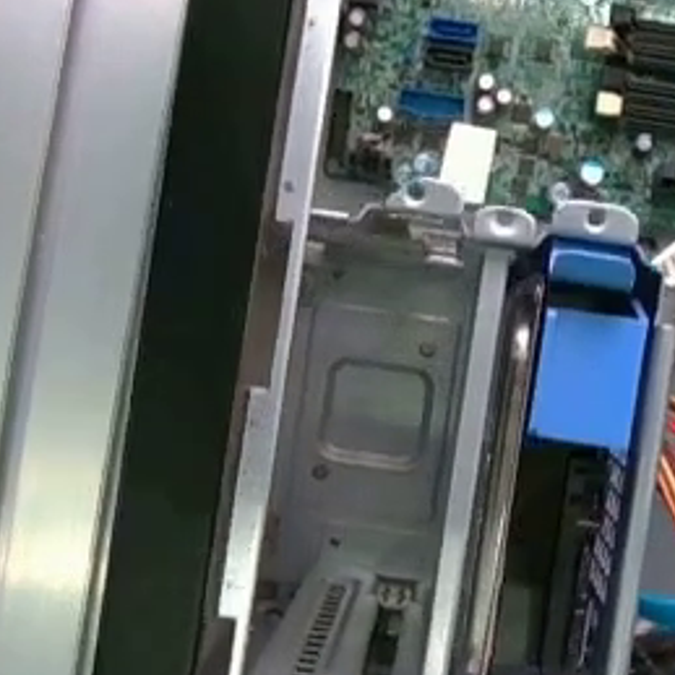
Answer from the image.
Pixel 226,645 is 6in above the table.
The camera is 14in above the table.
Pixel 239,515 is 7in above the table.
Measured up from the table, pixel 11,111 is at 0in.
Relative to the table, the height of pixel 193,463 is 7in.
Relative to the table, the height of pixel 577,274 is 6in.
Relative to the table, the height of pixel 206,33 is 7in.
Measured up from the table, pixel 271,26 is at 7in.
